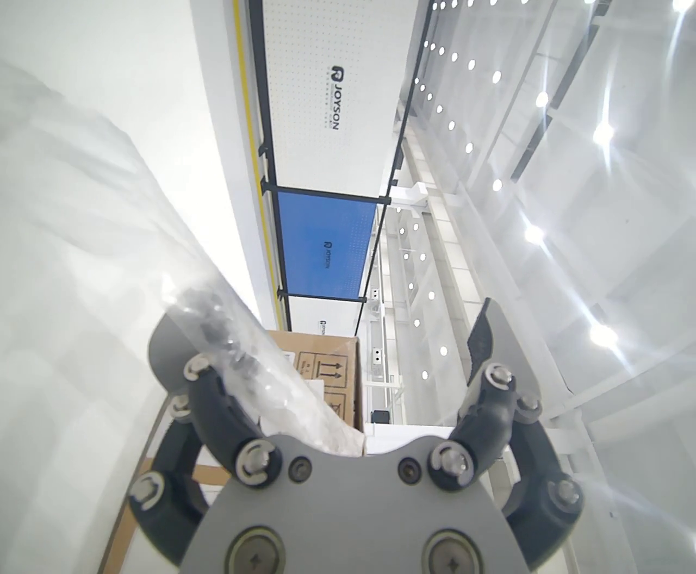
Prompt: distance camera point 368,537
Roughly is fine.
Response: Roughly 2 inches

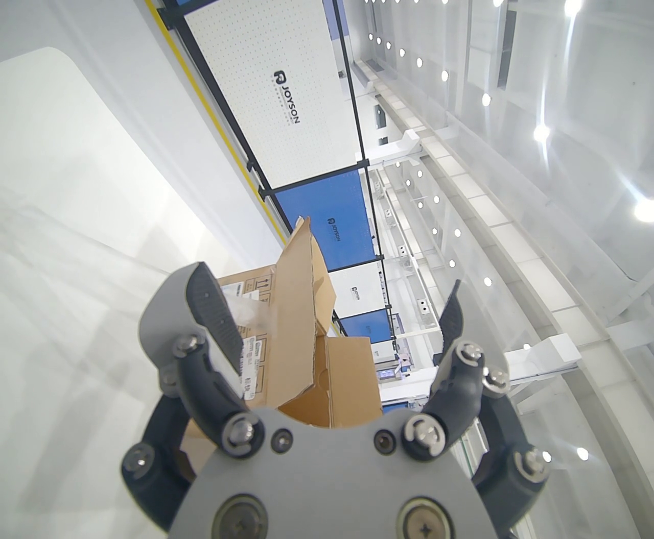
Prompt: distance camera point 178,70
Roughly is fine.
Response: Roughly 62 inches

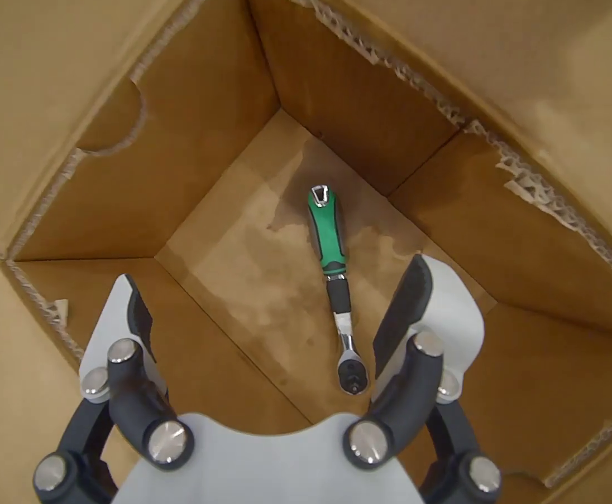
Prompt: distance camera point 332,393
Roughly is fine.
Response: Roughly 11 inches

